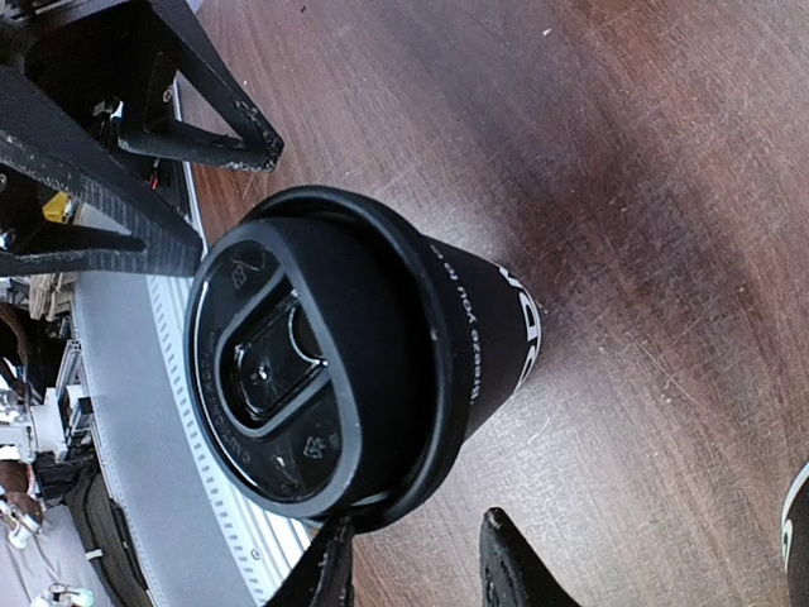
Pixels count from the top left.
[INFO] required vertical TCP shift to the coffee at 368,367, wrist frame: up by 0.045m
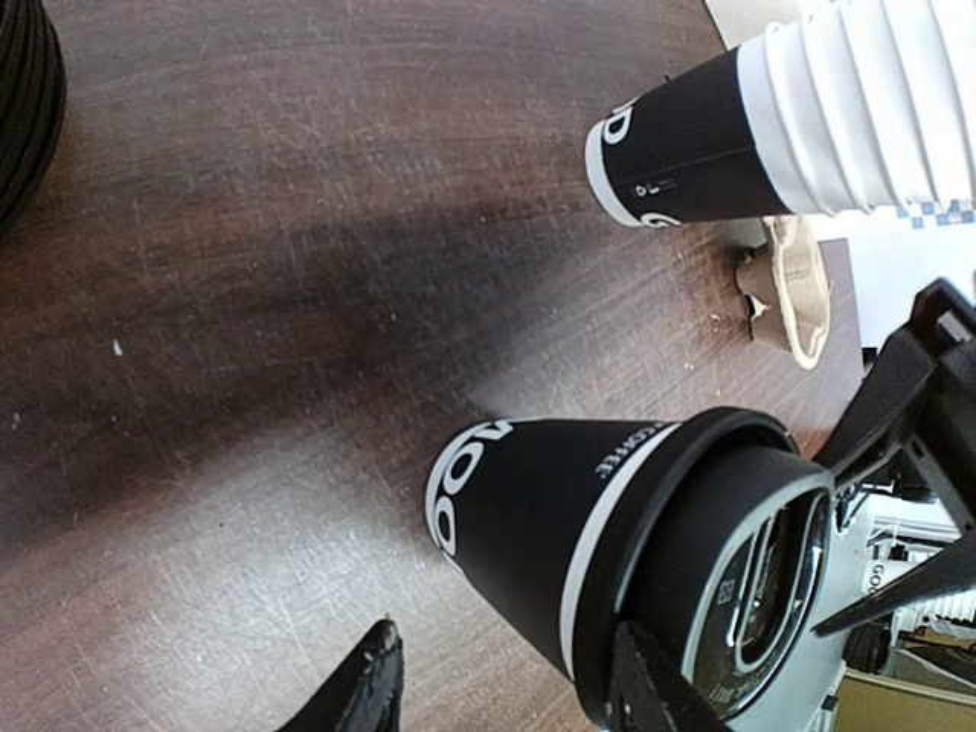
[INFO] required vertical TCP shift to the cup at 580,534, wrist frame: up by 0.014m
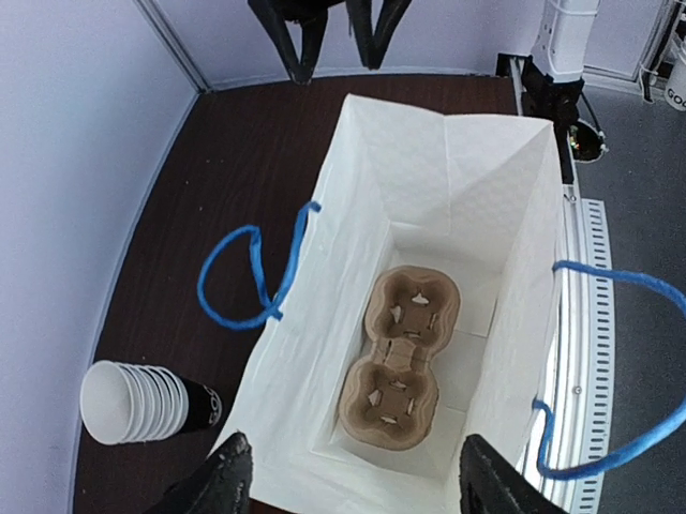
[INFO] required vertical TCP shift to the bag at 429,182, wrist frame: up by 0.026m
